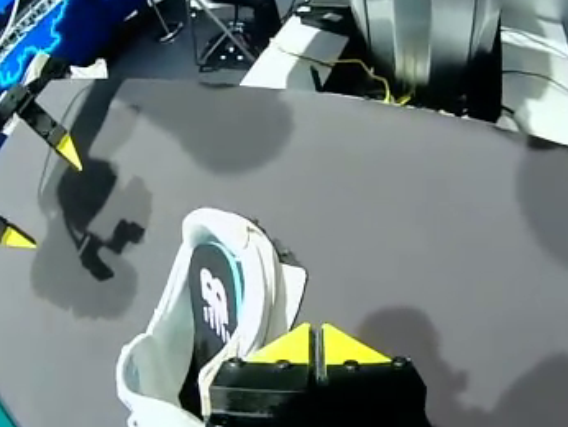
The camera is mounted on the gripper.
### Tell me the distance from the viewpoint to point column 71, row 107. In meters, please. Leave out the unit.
0.626

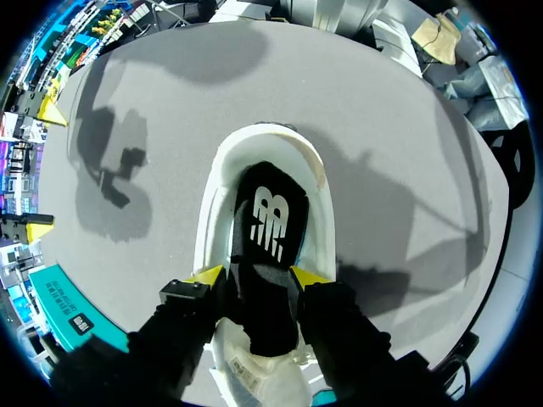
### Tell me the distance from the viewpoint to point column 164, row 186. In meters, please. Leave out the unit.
0.190

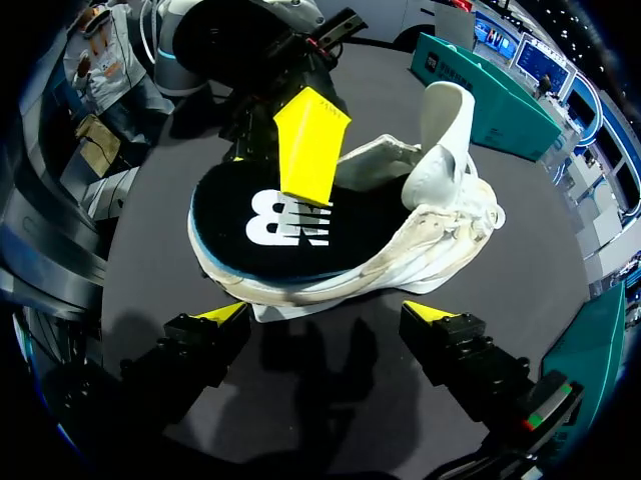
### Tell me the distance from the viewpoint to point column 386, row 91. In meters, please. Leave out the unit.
0.368

